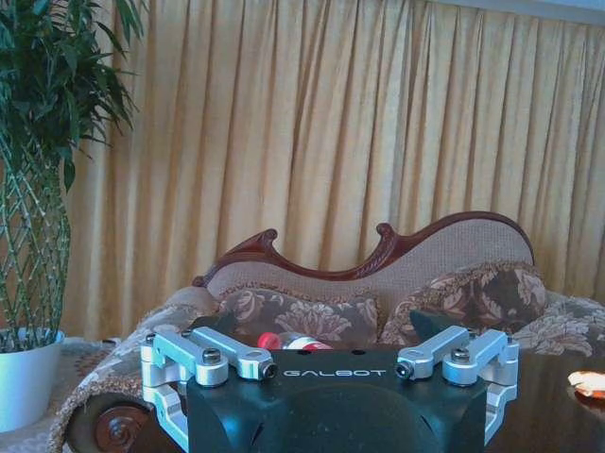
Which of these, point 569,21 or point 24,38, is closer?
point 24,38

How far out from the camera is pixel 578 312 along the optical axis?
1506 mm

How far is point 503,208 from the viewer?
95.70 inches

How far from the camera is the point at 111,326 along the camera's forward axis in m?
2.263

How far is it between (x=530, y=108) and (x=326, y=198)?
1.471 meters

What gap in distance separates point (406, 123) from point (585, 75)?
4.142ft

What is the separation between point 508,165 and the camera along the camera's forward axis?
2424 mm

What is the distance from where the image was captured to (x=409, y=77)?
91.41 inches

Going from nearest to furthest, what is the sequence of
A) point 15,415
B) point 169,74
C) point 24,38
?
point 24,38, point 15,415, point 169,74

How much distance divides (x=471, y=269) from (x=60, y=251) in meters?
1.826

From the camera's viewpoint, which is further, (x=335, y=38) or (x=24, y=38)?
(x=335, y=38)

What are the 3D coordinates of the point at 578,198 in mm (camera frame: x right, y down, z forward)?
(1852, -218, 2492)

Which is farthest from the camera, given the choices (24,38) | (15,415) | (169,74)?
(169,74)

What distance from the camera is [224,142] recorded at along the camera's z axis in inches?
88.21

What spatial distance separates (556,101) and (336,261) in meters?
1.796

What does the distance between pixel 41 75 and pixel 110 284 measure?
1.231m

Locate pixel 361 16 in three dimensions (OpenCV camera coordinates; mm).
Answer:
(354, -1308, 2254)

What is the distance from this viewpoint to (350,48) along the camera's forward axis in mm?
2262

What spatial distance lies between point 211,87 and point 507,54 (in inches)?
74.18

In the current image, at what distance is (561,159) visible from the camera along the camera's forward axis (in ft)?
8.055

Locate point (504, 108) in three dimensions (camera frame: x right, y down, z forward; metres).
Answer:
(1.302, -0.799, 2.400)

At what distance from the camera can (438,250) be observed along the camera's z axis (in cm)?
181.8

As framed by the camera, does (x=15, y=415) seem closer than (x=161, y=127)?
Yes
